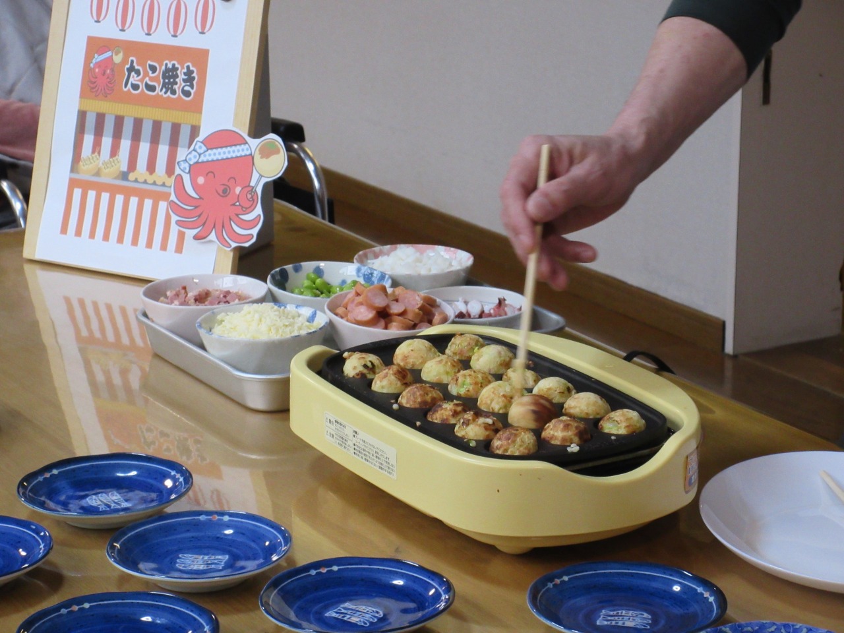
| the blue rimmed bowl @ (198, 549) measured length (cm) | 15 |
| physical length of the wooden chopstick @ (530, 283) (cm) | 22 |
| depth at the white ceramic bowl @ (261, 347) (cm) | 154 |
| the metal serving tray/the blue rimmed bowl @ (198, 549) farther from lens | metal serving tray |
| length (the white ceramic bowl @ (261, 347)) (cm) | 12 |
